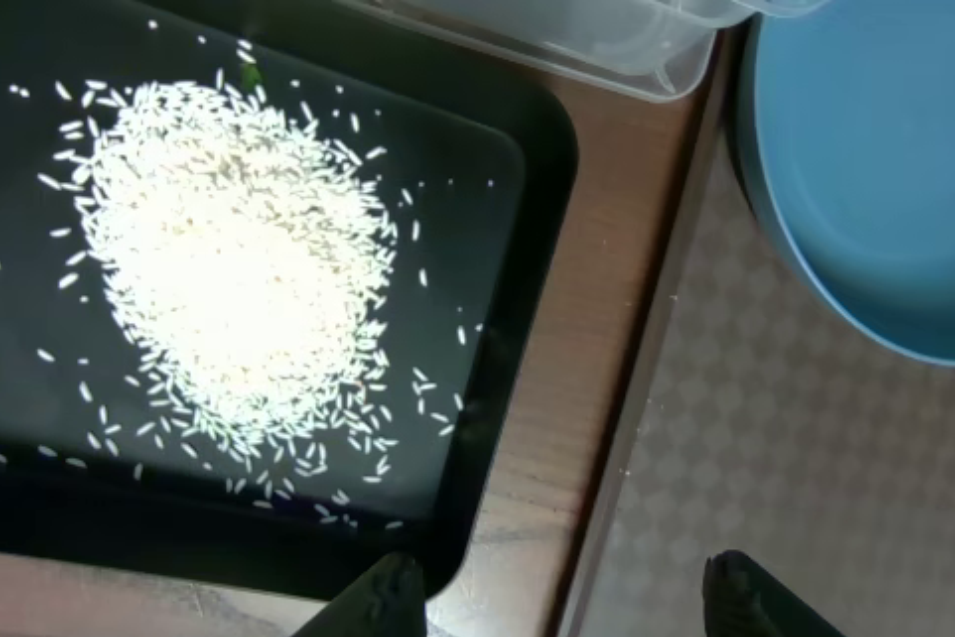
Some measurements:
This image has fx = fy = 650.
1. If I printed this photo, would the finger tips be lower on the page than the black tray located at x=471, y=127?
Yes
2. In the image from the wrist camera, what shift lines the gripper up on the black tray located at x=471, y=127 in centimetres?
Left by 3.2 centimeters, then up by 4.3 centimeters
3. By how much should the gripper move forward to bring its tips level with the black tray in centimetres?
Around 18.5 centimeters
